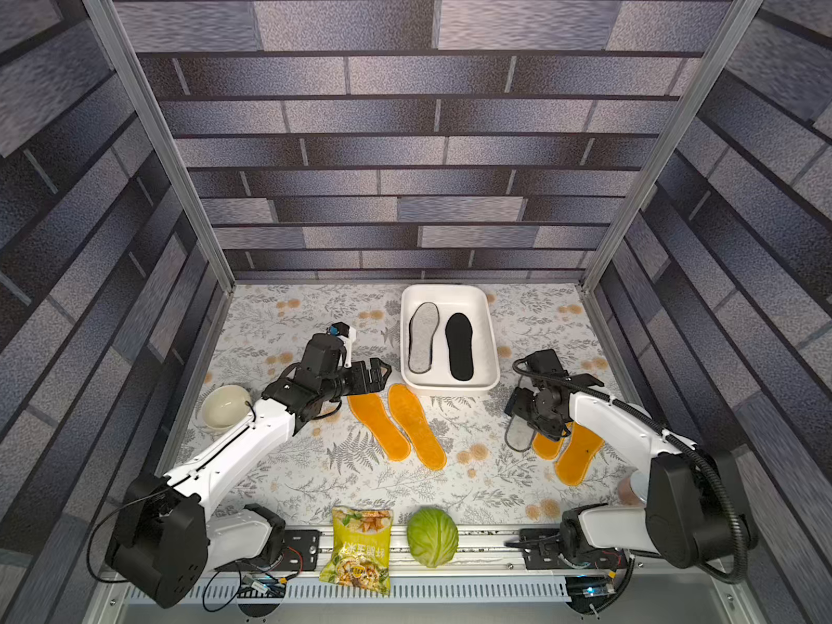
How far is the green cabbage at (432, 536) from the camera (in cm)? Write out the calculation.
Real size ≈ 10.1 cm
Edge pixels: (405, 536), (458, 536)
Size in the image = 458 − 405 = 53 px
Focal length ≈ 380 px
Distance from the camera = focal length × real size / size in the image = 380 × 10.1 / 53 = 72.4 cm
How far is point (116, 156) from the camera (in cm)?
76.2
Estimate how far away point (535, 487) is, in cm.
83.6
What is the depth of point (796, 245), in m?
0.624
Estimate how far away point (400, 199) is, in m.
1.056
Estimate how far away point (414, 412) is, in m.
0.943
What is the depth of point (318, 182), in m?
1.007
